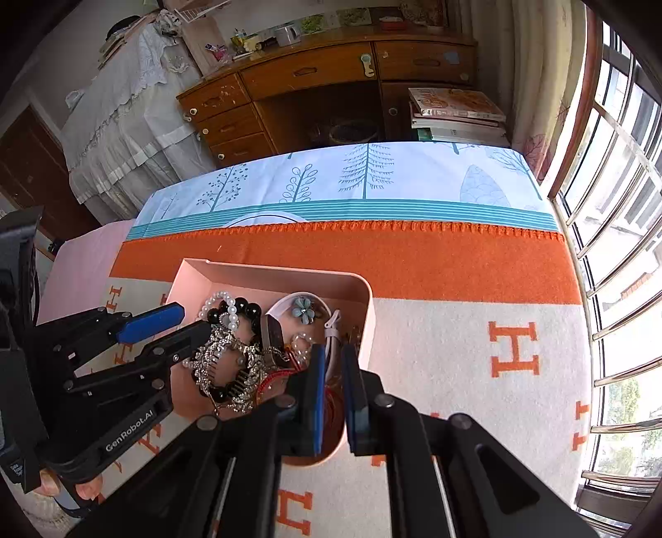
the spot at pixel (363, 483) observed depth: 14 centimeters.
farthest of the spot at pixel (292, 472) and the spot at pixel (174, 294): The spot at pixel (174, 294).
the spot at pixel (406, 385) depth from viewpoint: 17 centimeters.
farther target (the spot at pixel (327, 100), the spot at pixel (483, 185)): The spot at pixel (327, 100).
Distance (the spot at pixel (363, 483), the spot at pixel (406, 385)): 8 centimeters.
